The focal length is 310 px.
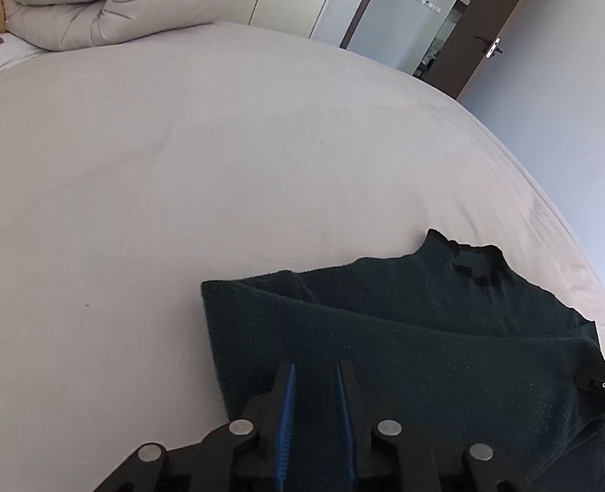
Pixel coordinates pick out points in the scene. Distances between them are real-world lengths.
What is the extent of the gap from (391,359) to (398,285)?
0.065m

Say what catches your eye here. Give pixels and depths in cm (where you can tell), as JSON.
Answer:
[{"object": "wide bed", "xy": [114, 170], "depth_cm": 22.1}, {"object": "door", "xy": [438, 12]}, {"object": "rolled duvet", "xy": [114, 1]}]

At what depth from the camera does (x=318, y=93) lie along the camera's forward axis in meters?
0.479

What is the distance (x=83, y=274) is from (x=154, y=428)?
0.341 ft

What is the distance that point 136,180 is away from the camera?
0.719ft

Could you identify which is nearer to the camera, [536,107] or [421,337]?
[421,337]

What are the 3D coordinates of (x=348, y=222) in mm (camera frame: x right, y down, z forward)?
(38, -20, 253)

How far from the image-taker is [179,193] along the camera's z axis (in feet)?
0.725

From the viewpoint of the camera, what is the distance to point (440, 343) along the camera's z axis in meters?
0.177

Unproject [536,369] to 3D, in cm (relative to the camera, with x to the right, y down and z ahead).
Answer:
(19.2, 9.3, 17.9)

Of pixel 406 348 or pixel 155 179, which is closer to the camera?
pixel 406 348

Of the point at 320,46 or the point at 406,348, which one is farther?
the point at 320,46

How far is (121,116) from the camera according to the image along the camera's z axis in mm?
283

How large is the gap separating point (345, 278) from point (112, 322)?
0.148 meters

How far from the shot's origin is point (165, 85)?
0.366 meters

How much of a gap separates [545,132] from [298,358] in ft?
6.105

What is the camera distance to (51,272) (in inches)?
5.70

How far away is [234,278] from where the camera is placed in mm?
184
